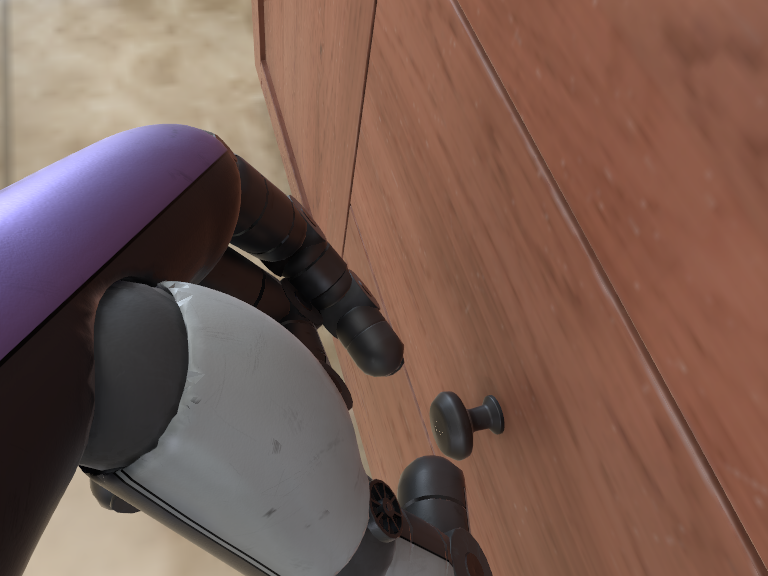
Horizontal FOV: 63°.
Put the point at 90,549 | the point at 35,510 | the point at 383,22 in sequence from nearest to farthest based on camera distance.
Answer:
the point at 35,510 → the point at 383,22 → the point at 90,549

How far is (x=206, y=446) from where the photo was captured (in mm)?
127

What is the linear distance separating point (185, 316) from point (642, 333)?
13.8 cm

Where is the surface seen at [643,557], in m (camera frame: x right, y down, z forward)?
(0.090, 0.093, 0.217)

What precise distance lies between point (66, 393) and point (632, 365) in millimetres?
166

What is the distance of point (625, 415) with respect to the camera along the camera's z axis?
8.33 inches

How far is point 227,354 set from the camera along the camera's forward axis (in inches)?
5.10

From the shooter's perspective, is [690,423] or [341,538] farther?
[690,423]

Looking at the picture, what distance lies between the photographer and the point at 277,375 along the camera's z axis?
13.6cm

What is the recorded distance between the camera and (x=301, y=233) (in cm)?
27.3

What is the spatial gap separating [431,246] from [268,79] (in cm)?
62.7

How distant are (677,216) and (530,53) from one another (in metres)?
0.089

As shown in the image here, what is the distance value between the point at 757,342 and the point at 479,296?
0.536ft

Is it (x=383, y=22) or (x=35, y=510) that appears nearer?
(x=35, y=510)

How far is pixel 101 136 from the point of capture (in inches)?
37.96

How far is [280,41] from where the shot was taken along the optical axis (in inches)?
30.24

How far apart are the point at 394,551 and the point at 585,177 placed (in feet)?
0.432

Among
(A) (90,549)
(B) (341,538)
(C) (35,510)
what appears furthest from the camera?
(A) (90,549)

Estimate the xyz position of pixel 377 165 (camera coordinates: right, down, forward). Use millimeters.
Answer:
(-5, -85, 438)

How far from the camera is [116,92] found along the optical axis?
101.5 cm

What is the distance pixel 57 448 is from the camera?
10.1cm

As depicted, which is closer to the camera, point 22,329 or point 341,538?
point 22,329

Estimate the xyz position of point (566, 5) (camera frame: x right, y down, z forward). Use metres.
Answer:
(0.058, -0.090, 0.201)
